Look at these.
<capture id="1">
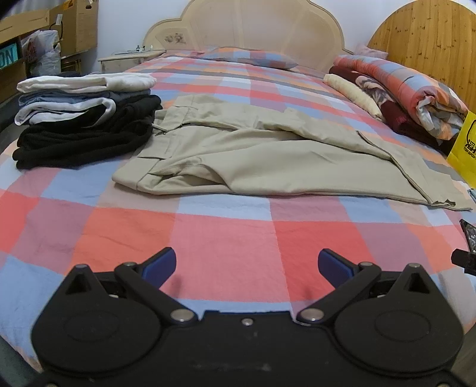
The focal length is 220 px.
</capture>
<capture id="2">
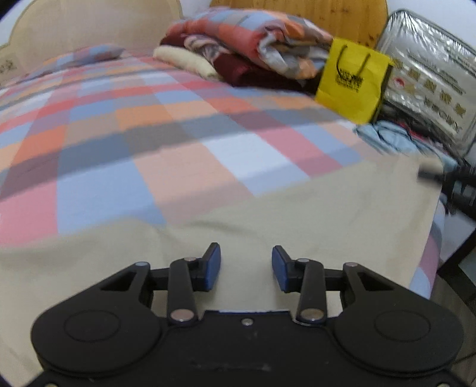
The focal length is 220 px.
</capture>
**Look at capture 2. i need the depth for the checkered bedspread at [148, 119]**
Roughly 343 millimeters.

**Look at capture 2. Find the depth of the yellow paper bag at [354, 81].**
Roughly 584 millimeters.

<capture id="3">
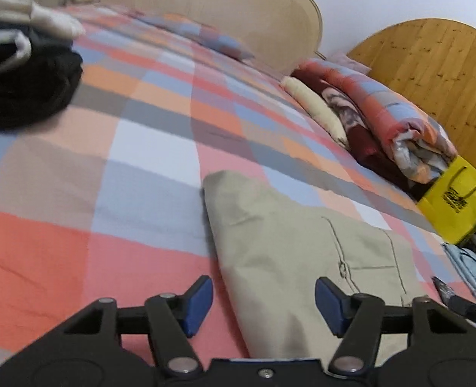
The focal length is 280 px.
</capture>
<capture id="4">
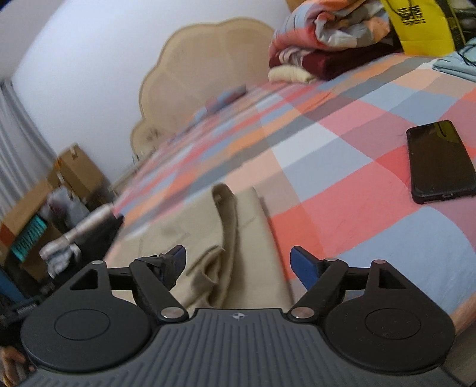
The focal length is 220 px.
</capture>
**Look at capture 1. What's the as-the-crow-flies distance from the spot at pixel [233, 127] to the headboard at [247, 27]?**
Roughly 1555 millimeters.

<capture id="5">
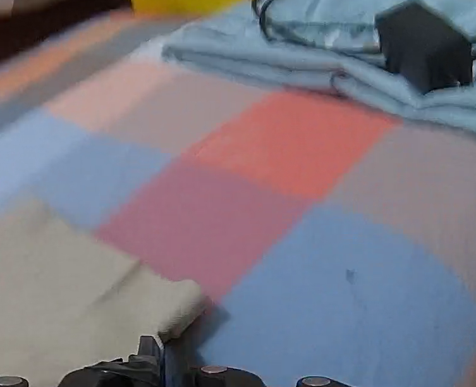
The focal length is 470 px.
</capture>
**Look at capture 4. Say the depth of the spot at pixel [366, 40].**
Roughly 485 millimeters.

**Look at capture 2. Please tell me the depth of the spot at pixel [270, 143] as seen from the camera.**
Roughly 351 millimeters.

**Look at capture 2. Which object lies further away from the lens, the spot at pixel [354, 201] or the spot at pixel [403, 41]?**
The spot at pixel [403, 41].

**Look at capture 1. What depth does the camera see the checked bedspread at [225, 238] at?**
Roughly 210 millimeters.

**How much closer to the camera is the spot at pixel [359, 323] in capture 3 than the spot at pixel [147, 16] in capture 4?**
1240 millimeters.

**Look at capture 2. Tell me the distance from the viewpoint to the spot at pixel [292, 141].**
Roughly 374 millimeters.

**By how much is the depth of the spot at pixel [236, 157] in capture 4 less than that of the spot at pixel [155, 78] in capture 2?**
89 millimeters.

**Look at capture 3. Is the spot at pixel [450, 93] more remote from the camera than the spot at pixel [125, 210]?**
Yes.

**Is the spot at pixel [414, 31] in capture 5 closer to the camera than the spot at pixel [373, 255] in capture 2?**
No.

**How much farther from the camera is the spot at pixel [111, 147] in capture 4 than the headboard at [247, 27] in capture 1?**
516 millimeters.

